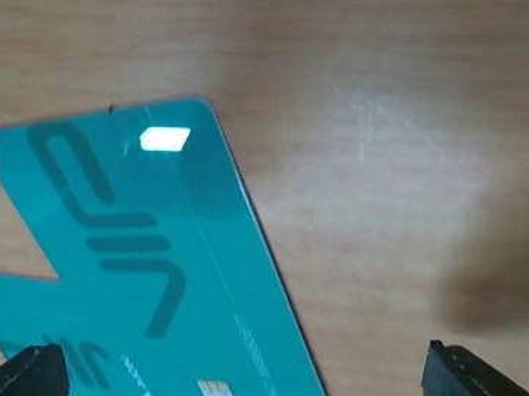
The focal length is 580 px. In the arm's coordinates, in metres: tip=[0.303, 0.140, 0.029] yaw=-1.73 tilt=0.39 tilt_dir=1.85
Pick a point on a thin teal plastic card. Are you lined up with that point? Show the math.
Thin teal plastic card: pixel (167, 313)
Going straight down, the gripper lands at: (280, 295)
Gap right in the image ~ -0.026 m
Gap up in the image ~ -0.015 m
Image right, in the arm's axes = (cos(yaw), sin(yaw)) = (cos(-1.73), sin(-1.73)) = (-0.159, -0.987)
Image up, in the arm's axes = (-sin(yaw), cos(yaw)) = (0.987, -0.159)
Move = gap right * image right + gap up * image up = -0.026 * (-0.159, -0.987) + (-0.015) * (0.987, -0.159) = (-0.011, 0.028) m
New position = tip + move = (0.303, 0.140) + (-0.011, 0.028) = (0.292, 0.168) m
Length of the move = sqrt((-0.011)**2 + 0.028**2) = 0.030 m
Lined up (within 0.02 m)? 0.030 >= 0.02, so no
